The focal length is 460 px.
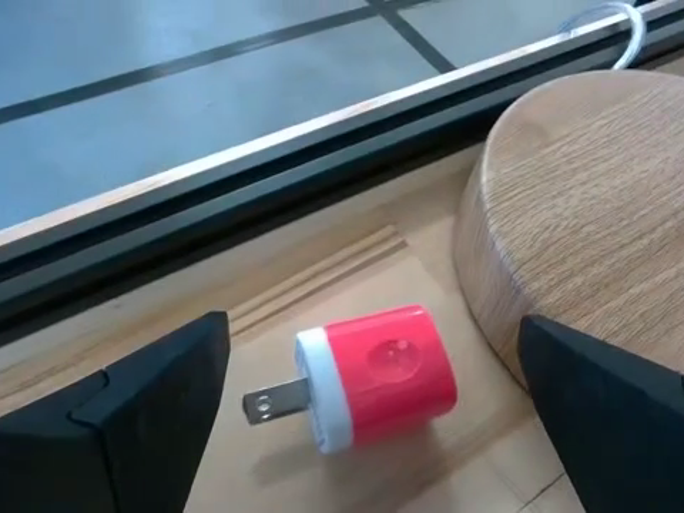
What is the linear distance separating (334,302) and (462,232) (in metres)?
0.048

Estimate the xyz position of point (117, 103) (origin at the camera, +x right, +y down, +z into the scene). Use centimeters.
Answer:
(-61.1, -41.7, 123.8)

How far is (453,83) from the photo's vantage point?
0.614 ft

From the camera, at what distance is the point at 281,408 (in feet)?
0.373

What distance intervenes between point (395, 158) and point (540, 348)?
0.098m

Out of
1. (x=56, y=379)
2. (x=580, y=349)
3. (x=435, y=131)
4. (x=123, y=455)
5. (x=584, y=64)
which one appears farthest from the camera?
(x=584, y=64)

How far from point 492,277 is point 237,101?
4.138 feet

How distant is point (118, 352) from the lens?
135 mm

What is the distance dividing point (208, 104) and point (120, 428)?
131.3 centimetres

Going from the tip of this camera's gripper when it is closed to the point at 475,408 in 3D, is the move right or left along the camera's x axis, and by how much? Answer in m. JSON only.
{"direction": "right", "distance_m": 0.031}

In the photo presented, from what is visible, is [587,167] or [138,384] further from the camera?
[587,167]

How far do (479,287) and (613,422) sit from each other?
6.8cm

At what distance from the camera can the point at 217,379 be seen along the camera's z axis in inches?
3.85

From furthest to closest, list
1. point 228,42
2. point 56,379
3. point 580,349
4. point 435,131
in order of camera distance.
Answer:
point 228,42 > point 435,131 > point 56,379 > point 580,349

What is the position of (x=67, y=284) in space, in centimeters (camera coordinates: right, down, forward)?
(-8.0, 0.8, 13.1)

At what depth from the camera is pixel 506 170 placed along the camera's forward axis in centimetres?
14.2

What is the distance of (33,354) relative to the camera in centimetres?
13.3

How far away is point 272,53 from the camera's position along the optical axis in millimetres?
1427

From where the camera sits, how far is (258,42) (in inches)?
60.07

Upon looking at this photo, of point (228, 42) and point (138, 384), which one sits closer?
point (138, 384)

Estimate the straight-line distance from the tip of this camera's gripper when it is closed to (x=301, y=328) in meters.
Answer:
0.039

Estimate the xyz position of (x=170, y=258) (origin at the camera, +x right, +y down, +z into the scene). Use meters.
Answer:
(-0.056, 0.001, 0.148)

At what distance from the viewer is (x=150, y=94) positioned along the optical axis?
1.265 metres

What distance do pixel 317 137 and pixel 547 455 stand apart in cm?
12.3

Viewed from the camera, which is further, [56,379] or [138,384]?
[56,379]

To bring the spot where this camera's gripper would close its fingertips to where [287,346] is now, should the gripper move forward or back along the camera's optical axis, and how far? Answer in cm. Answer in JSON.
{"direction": "forward", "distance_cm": 3.0}

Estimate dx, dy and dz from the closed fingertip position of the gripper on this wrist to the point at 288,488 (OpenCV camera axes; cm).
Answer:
(-2.1, 4.0, 0.8)
